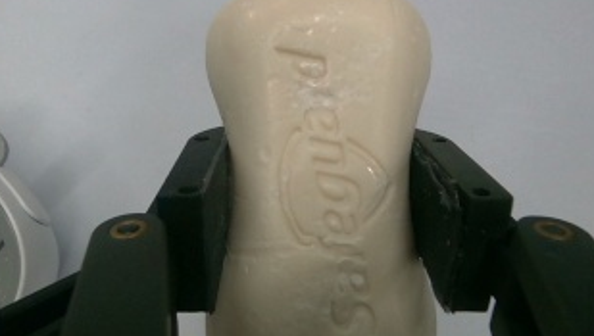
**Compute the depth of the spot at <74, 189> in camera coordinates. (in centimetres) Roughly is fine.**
21 centimetres

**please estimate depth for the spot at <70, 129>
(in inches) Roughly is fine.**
9 inches

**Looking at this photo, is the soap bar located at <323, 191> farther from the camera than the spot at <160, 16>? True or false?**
false

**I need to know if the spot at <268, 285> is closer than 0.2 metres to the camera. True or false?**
true

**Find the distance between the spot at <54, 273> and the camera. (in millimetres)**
182 millimetres

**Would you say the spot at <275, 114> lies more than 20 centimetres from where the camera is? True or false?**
false

